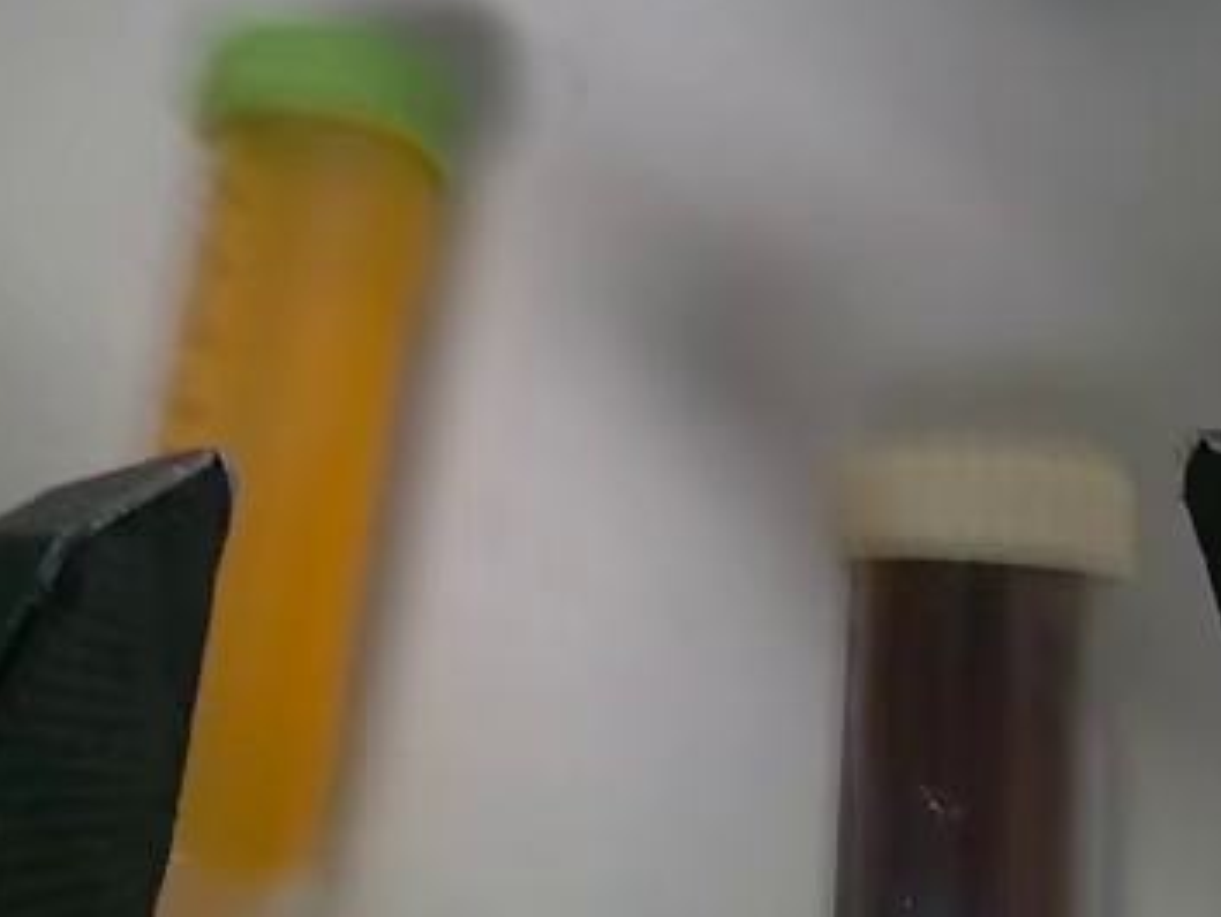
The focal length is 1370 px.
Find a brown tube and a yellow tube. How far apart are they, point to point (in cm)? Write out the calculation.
Brown tube: at (977, 541), depth ≈ 14.9 cm
Yellow tube: at (330, 126), depth ≈ 16.9 cm
Offset across the image ≈ 8.9 cm
Depth offset = 16.9 - 14.9 = 2.0 cm
Distance = sqrt(offset across the image^2 + depth offset^2) = sqrt(8.9^2 + 2.0^2) = 9.1 cm
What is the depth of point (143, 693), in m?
0.081
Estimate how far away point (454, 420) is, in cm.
17.9
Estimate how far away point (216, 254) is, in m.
0.169
